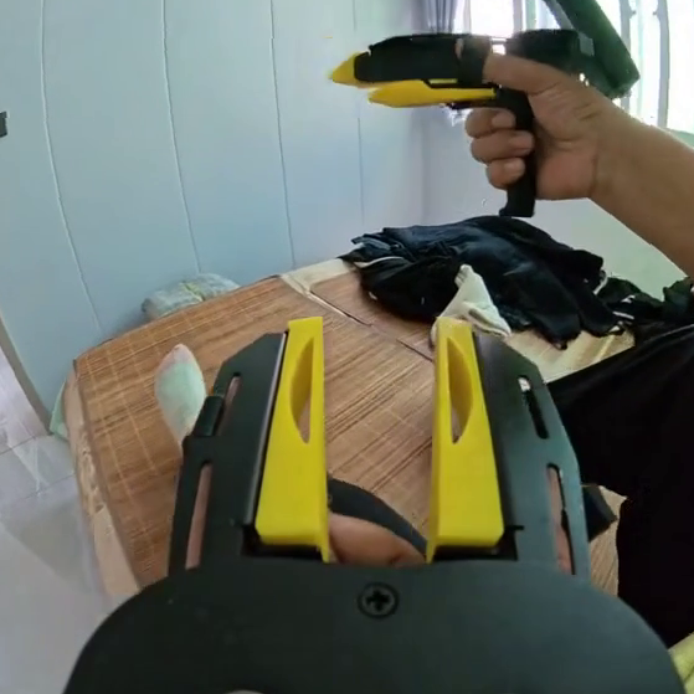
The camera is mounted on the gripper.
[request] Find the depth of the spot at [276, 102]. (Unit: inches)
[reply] 57
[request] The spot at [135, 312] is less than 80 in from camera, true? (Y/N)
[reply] Y
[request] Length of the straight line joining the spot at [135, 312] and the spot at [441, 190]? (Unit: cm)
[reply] 201
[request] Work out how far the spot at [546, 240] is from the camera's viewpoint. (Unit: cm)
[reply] 100
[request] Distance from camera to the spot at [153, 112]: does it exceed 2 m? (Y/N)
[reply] N
